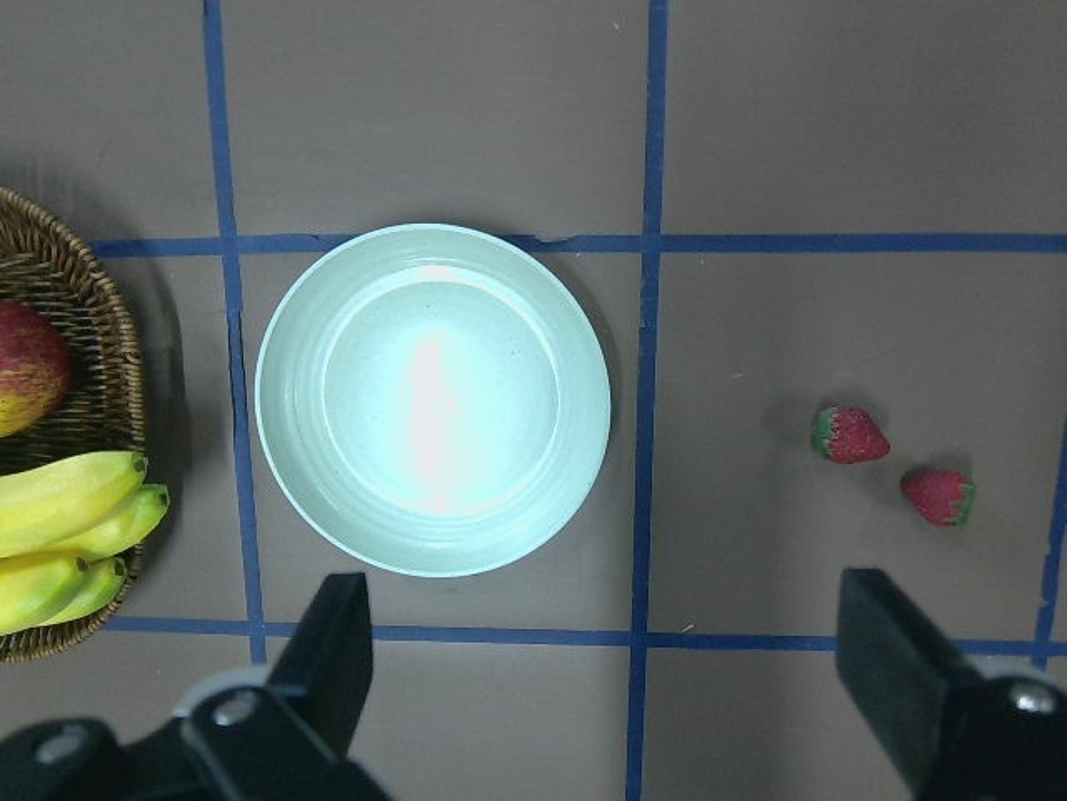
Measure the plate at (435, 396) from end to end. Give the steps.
Real size ~ 19.4 cm
Opposite edges: (255, 400), (609, 400)
Size in the image = 609 - 255 = 354 px
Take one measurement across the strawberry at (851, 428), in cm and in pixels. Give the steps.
Real size ~ 2.9 cm
Opposite edges: (851, 408), (851, 463)
Size in the image = 463 - 408 = 55 px
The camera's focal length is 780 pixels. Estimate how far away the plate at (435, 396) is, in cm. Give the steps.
Depth = focal length * real size / size in the image = 780 * 19.4 / 354 = 42.7 cm
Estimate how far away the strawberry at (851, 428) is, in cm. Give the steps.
Depth = focal length * real size / size in the image = 780 * 2.9 / 55 = 41.1 cm
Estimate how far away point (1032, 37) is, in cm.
39.5
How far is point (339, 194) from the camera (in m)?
0.43
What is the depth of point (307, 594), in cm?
47.7
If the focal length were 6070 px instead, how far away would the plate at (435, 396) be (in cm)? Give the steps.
Depth = focal length * real size / size in the image = 6070 * 19.4 / 354 = 332.6 cm
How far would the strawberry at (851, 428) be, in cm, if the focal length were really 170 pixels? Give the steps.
Depth = focal length * real size / size in the image = 170 * 2.9 / 55 = 9.0 cm
